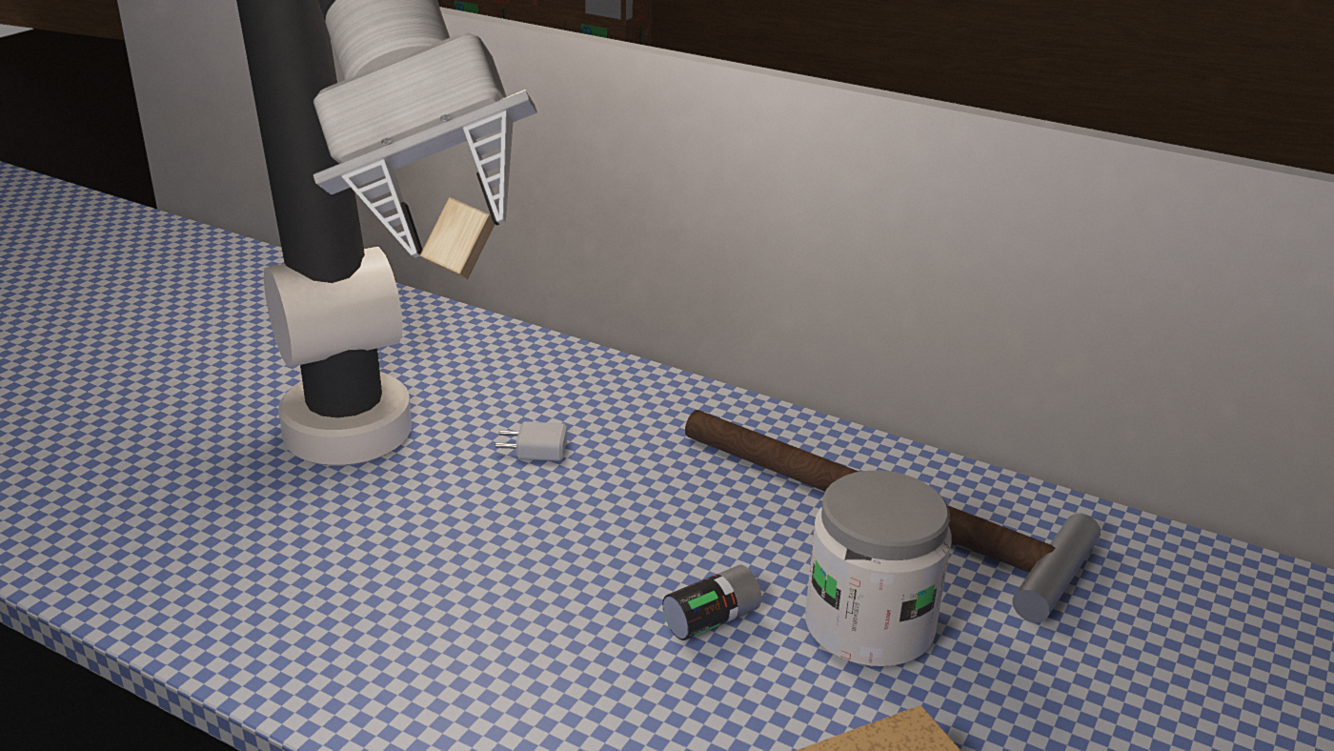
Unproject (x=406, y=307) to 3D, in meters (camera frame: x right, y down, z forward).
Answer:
(-0.262, -0.068, 1.274)

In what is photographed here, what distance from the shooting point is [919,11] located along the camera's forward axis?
13.447 ft

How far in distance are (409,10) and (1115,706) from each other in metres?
0.609

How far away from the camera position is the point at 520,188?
1.484m

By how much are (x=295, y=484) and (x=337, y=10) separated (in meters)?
0.450

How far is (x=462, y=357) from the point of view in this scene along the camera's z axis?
3.902 feet

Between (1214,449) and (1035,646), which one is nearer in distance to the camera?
(1035,646)

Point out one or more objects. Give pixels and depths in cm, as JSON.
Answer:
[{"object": "hammer", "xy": [965, 527], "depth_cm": 94.6}, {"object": "jar", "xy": [878, 567], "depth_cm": 80.1}]

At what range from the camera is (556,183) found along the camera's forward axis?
4.771 ft

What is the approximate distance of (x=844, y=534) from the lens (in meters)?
0.805

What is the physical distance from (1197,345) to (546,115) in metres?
0.722

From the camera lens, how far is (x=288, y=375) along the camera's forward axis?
1154mm

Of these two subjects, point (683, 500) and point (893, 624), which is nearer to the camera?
point (893, 624)

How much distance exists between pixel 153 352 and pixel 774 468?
0.595 meters

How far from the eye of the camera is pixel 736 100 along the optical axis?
1.292 m

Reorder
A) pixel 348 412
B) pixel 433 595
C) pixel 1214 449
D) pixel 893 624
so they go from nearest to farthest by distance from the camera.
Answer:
pixel 893 624, pixel 433 595, pixel 348 412, pixel 1214 449

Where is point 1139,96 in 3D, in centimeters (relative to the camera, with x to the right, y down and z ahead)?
(149.5, -88.3, 401.8)

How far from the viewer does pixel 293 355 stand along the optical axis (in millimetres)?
975
